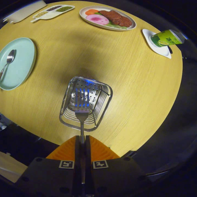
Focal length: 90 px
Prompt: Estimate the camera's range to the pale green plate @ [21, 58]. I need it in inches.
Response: 6.9 inches

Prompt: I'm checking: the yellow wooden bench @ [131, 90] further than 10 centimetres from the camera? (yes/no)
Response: yes

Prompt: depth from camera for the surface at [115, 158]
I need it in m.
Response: 0.066 metres

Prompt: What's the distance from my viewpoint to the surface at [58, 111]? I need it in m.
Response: 0.241 metres

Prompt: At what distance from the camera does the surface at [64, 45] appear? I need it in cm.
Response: 20.1 centimetres

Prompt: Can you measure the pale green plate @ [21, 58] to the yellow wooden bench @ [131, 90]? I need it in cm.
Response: 36.2 centimetres

